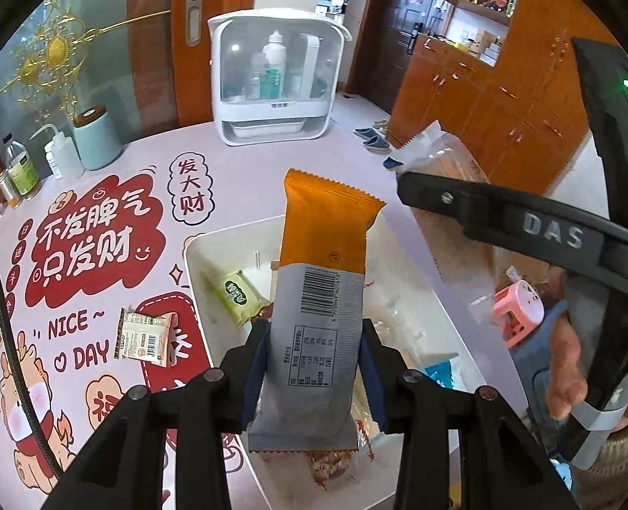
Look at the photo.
1. Tell me the depth offset from point (287, 410) to the white cabinet at (274, 79).
A) 0.543 meters B) 0.346 meters
B
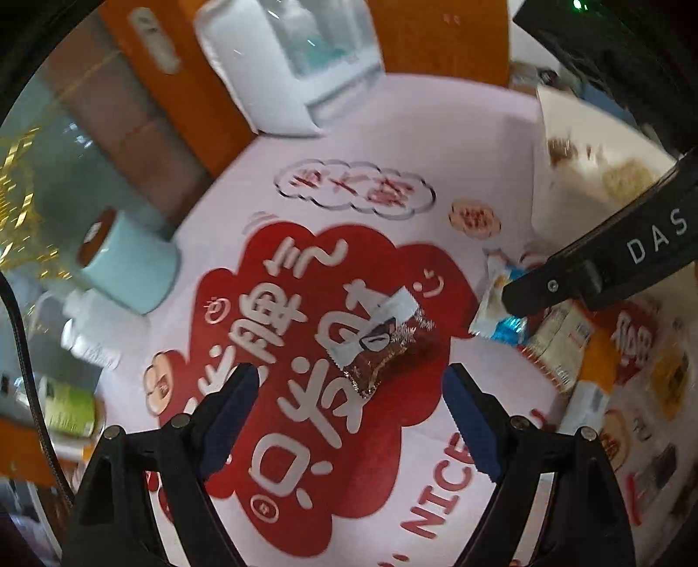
2. Tell me the depth offset from point (497, 329) to the teal canister at (127, 266).
A) 0.060 meters B) 0.117 meters C) 0.031 meters D) 0.226 meters
A
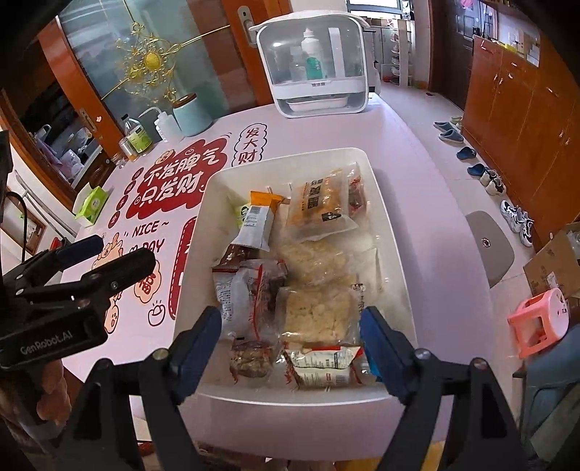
3. Tell me the depth offset from the red-and-white packet at (322, 365) to the white bin at (380, 202).
A) 0.086 meters B) 0.041 meters C) 0.182 meters D) 0.383 meters
B
